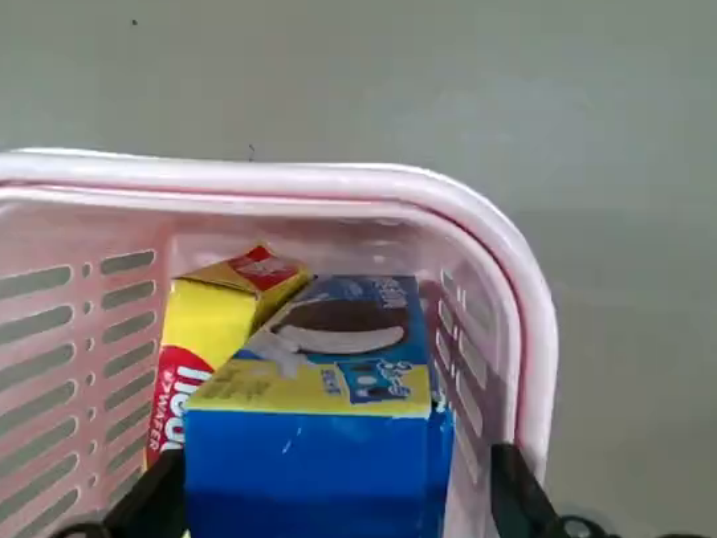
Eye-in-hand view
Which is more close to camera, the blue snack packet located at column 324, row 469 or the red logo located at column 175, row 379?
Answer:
The blue snack packet.
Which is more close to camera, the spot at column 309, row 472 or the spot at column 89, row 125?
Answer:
The spot at column 309, row 472.
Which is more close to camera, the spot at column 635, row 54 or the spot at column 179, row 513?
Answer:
The spot at column 179, row 513.
